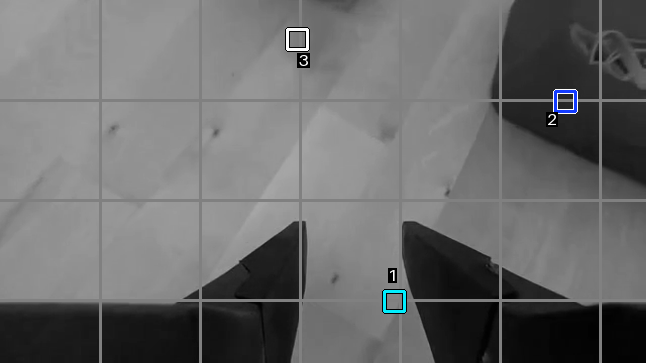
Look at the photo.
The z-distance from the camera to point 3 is 8.0 inches.
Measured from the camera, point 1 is 6.9 inches away.
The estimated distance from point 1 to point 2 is 5.7 inches.
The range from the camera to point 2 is 7.0 inches.
